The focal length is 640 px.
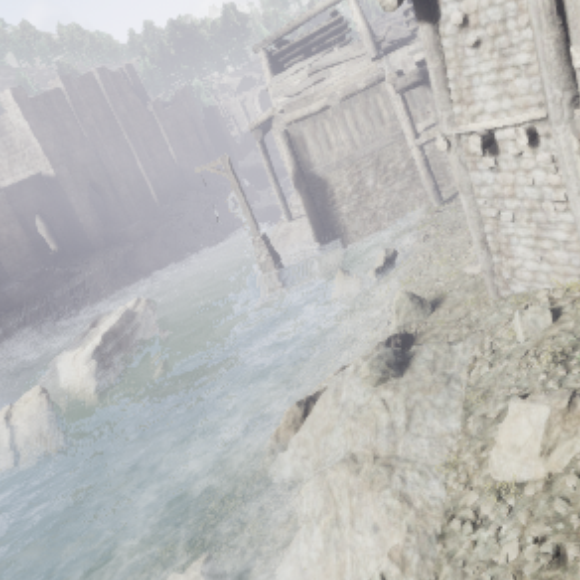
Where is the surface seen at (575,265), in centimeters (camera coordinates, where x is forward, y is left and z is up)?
(1058, -486, 44)

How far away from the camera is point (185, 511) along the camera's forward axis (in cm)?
1326

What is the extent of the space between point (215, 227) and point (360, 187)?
73.3 ft

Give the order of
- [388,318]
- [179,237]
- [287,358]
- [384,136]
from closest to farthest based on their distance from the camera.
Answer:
1. [388,318]
2. [287,358]
3. [384,136]
4. [179,237]

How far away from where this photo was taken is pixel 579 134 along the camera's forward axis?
30.2 feet

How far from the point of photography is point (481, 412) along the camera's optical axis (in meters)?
9.54

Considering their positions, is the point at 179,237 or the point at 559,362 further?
the point at 179,237

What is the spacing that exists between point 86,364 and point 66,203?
27.3 metres

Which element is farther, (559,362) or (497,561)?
(559,362)

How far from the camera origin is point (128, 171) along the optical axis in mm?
53652

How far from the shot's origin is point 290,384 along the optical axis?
16.3m

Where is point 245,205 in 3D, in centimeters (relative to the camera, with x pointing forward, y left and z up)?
(2597, 177, 351)

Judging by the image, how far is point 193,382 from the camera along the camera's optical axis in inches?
802

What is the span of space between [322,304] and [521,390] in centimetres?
1231

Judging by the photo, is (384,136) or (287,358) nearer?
(287,358)

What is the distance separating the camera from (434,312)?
1468 centimetres

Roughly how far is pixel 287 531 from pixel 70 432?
1288 centimetres

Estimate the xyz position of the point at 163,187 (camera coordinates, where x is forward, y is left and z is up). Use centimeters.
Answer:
(5730, 1120, 932)

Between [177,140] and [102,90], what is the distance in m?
8.92

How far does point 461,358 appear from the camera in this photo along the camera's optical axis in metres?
11.5

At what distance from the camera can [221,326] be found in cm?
2490

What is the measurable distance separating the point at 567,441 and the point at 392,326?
788cm

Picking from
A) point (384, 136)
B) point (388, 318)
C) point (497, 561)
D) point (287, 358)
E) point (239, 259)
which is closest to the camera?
point (497, 561)
